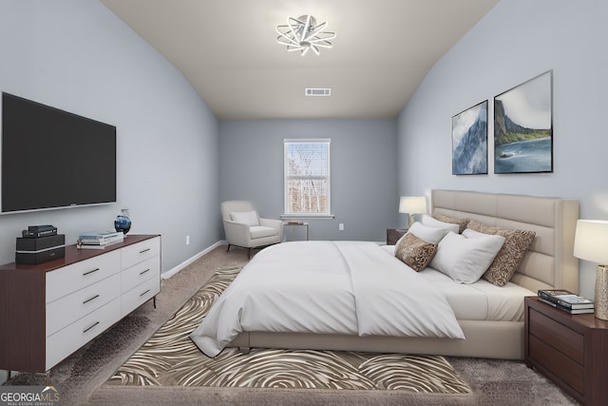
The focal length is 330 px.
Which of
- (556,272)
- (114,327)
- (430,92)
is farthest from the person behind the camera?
(430,92)

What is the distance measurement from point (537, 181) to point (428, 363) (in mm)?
1569

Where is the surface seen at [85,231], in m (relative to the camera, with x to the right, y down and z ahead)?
(-1.82, 0.24, 2.76)

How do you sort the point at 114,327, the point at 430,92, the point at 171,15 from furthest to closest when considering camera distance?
1. the point at 430,92
2. the point at 171,15
3. the point at 114,327

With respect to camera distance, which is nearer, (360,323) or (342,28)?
(360,323)

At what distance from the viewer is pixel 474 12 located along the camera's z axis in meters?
3.20

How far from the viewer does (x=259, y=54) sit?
4.21 m

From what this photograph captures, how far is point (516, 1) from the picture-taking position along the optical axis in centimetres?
270

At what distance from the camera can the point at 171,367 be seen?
6.89ft

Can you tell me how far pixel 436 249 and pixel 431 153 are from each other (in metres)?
2.12

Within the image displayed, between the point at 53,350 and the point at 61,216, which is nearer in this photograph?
the point at 53,350

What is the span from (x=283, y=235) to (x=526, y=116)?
4.51m

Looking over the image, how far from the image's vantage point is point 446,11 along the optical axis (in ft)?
10.6

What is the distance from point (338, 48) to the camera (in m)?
4.04

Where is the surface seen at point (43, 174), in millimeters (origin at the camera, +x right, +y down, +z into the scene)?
(-1755, -192, 2240)

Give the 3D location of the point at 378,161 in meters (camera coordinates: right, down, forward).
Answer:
(1.43, -0.80, 6.36)

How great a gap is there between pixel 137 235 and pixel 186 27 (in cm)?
221

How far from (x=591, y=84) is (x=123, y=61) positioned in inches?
150

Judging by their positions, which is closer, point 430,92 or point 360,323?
point 360,323

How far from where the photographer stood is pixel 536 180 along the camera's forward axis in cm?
251

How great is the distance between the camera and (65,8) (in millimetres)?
2514

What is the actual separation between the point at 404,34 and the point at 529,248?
2579 mm

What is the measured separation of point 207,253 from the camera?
5680 mm
